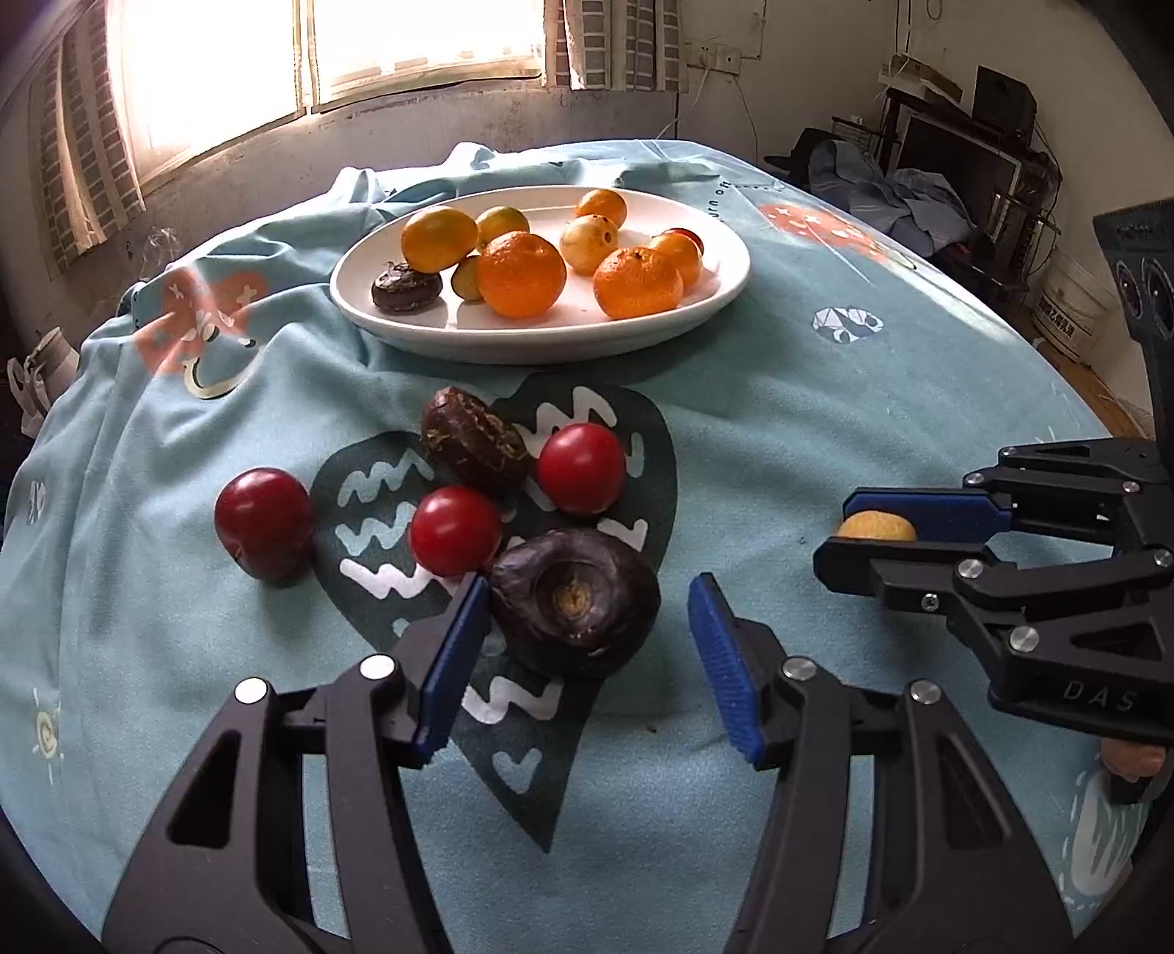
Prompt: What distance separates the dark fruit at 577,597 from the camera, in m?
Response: 0.117m

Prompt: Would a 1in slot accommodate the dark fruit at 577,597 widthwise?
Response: no

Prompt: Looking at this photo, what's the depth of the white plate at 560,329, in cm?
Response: 16.7cm

